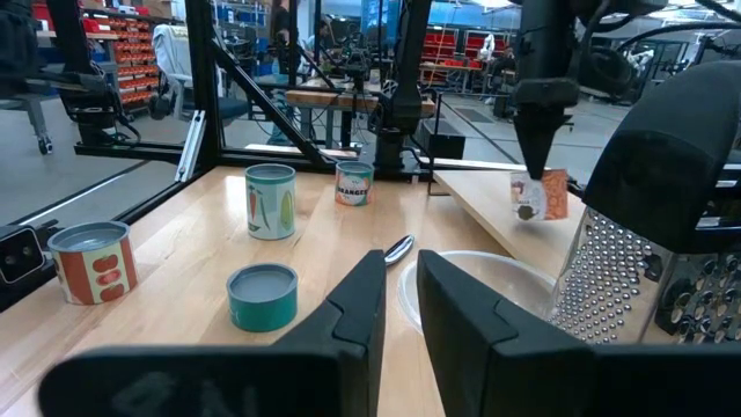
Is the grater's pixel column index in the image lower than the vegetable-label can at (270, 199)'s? no
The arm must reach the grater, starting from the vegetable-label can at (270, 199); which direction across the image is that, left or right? right
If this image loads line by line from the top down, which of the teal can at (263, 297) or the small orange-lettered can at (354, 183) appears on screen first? the small orange-lettered can
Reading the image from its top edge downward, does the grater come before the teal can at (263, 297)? yes
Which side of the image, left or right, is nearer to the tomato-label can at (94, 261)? left
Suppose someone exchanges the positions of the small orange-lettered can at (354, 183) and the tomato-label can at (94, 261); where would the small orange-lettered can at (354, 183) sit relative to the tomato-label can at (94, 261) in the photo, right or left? left
